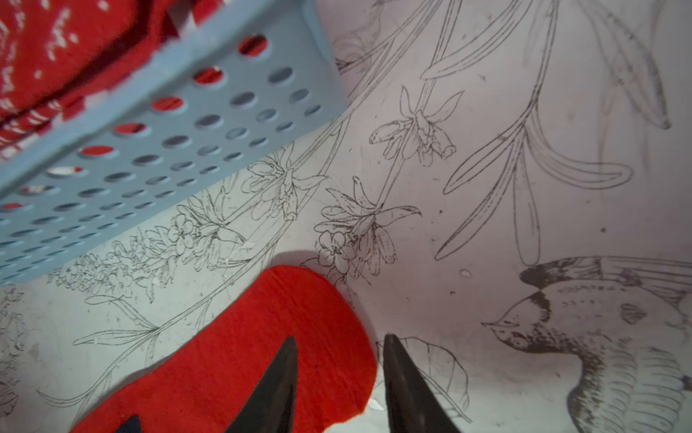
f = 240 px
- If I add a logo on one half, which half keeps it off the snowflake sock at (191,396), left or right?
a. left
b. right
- b
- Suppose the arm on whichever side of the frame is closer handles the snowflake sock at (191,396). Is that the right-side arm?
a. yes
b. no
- b
